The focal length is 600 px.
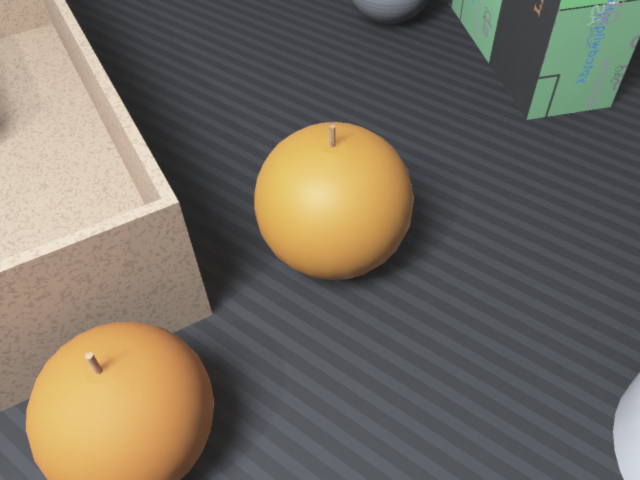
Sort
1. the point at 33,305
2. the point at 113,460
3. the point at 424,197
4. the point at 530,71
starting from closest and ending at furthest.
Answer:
the point at 113,460 < the point at 33,305 < the point at 424,197 < the point at 530,71

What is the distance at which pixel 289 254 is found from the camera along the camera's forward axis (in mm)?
259

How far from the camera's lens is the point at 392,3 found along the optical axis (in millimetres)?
402

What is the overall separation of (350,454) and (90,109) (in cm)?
26.8

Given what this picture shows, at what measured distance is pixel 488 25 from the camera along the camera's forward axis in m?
0.392

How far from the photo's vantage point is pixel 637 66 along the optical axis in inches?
15.55

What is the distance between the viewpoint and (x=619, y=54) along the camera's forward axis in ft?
1.110

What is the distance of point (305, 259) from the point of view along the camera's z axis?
256 mm

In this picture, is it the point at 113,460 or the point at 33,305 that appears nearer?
the point at 113,460

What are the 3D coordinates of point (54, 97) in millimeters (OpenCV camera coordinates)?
(-170, -91, 387)

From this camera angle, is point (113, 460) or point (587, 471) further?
point (587, 471)

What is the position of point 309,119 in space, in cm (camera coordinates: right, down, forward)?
(-0.6, -7.4, 37.0)

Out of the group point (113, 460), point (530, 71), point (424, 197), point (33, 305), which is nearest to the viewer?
point (113, 460)

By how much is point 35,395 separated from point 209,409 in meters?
0.058

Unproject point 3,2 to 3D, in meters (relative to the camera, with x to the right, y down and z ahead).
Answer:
(-0.220, -0.165, 0.421)

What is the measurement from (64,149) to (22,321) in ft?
0.523

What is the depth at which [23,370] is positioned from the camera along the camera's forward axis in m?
0.242

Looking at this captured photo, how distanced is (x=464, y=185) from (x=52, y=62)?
29.0 cm

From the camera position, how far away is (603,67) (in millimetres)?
343

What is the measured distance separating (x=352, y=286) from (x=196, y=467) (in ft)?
0.348

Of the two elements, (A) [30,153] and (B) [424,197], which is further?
(A) [30,153]

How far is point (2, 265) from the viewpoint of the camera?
0.206 metres

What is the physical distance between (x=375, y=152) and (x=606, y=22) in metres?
0.164
